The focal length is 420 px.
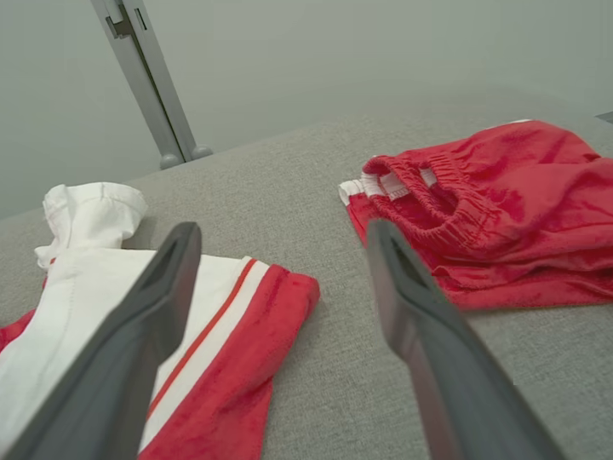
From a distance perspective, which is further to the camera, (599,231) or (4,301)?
(4,301)

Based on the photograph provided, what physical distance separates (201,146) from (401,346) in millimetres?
774

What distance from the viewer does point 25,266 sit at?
1.137 ft

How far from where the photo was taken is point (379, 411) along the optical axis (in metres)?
0.211

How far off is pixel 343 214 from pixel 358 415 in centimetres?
15.2

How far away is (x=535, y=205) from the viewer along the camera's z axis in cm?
23.5

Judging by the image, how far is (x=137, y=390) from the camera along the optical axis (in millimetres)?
69

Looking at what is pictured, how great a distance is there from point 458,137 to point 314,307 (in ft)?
0.782

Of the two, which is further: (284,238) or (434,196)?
(284,238)

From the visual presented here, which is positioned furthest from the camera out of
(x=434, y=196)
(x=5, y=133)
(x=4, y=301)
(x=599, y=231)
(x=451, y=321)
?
(x=5, y=133)

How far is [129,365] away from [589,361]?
223 mm

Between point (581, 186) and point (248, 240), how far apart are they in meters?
0.214

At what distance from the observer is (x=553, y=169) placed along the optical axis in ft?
0.838

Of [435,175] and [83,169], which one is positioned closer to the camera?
[435,175]

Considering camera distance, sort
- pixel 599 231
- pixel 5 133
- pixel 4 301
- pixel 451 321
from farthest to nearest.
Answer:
1. pixel 5 133
2. pixel 4 301
3. pixel 599 231
4. pixel 451 321

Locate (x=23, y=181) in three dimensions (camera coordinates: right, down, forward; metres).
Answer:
(-0.550, -0.093, 0.760)

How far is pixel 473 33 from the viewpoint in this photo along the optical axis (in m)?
0.783

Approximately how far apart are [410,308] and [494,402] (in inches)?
0.86

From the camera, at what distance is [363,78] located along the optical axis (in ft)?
2.604

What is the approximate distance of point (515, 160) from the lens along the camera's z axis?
0.988ft

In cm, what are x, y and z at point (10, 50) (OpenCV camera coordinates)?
(-49.3, -29.8, 63.1)

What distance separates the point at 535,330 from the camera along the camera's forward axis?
0.755ft

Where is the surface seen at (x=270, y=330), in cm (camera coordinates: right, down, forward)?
(-1.9, 5.2, 22.0)
